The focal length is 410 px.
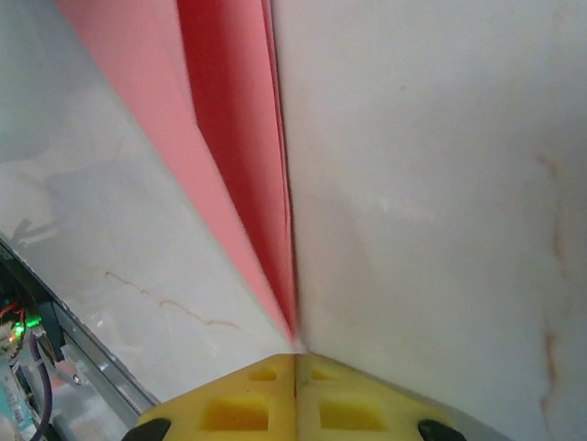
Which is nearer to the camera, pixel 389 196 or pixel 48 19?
pixel 389 196

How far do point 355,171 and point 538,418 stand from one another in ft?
0.152

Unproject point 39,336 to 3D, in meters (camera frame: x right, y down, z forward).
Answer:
(-0.231, 0.106, 0.360)

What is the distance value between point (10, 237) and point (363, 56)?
363 mm

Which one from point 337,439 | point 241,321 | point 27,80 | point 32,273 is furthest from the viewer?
point 32,273

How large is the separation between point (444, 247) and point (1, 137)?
25.7 centimetres

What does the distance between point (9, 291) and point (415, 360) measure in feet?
1.263

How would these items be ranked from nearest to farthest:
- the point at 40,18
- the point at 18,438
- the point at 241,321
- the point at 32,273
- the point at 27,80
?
the point at 241,321 < the point at 40,18 < the point at 27,80 < the point at 32,273 < the point at 18,438

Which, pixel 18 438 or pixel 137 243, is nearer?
pixel 137 243

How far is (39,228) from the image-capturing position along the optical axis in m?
0.241

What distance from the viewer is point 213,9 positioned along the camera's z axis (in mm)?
72

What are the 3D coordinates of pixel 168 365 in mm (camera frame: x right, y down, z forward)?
(-52, 60, 165)

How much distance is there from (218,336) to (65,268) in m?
0.153

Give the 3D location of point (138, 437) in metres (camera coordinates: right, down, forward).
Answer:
(-0.023, 0.032, 0.059)

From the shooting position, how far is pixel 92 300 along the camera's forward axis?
215 millimetres

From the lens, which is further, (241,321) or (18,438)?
(18,438)

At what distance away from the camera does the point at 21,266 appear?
1.110 ft

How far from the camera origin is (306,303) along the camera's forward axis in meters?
0.088

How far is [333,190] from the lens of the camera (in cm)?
7.2

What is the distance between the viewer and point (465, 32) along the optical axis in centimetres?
4.9

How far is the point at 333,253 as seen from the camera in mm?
77

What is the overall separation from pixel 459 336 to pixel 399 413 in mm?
17

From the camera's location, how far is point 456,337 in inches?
2.54
